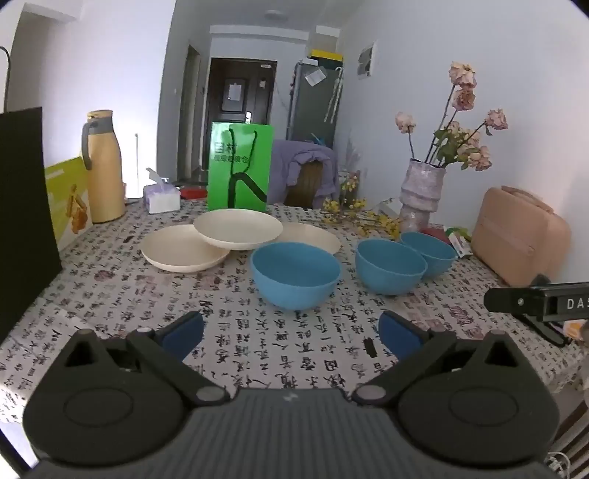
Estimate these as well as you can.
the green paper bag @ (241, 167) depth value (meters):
0.751
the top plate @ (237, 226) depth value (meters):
0.668
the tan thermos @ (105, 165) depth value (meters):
0.609
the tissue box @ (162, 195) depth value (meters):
0.754
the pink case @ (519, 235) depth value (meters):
0.567
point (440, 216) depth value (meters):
1.223
